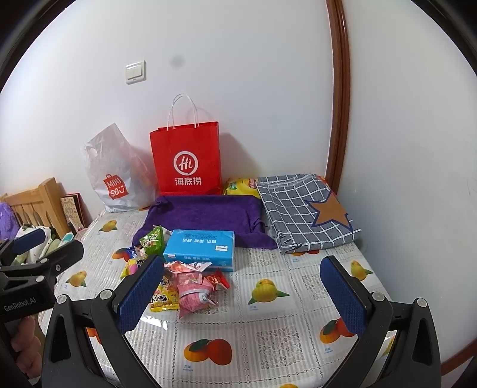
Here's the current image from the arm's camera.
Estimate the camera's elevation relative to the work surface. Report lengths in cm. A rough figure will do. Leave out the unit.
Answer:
34
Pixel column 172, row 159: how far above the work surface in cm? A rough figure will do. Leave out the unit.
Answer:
17
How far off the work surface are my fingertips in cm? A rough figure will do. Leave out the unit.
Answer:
24
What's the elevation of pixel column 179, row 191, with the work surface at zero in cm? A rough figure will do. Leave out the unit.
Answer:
5
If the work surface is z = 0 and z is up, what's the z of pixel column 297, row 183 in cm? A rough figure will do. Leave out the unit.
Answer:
6
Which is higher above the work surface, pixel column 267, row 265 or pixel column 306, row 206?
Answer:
pixel column 306, row 206
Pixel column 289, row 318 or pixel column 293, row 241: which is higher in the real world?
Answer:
pixel column 293, row 241
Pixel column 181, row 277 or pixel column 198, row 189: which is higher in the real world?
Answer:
pixel column 198, row 189
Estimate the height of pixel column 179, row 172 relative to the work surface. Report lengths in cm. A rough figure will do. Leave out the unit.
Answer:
12
